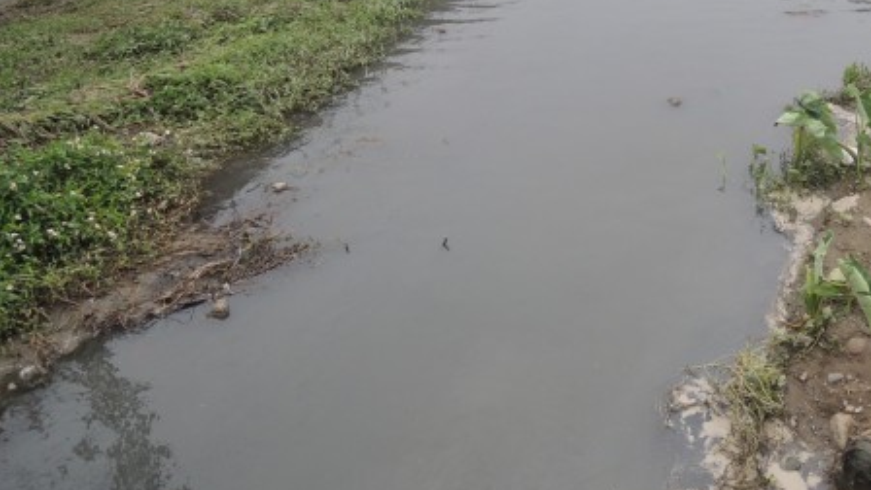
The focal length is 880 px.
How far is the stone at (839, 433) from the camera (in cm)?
324.2
